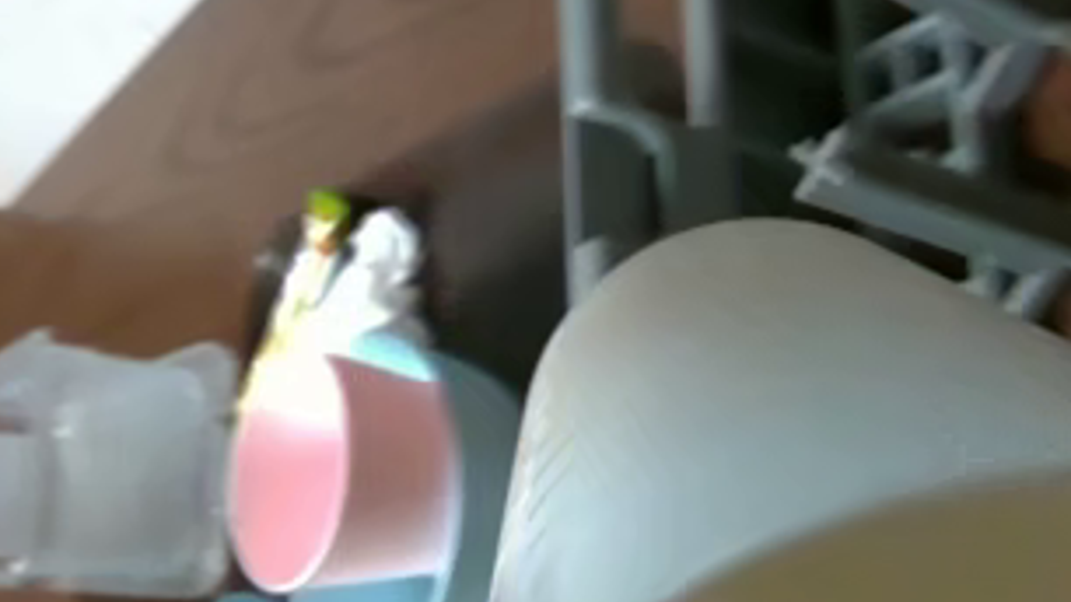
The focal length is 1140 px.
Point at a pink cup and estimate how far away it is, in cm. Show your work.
Location: (348, 407)
Endpoints: (343, 358), (343, 582)
Span in the image = 582 - 358 = 224 px
Real span ~ 6.7 cm
Depth = focal length * real span / span in the image = 1140 * 6.7 / 224 = 34.1 cm
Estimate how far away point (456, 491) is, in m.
0.348
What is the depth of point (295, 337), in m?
0.513
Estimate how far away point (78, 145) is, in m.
0.964
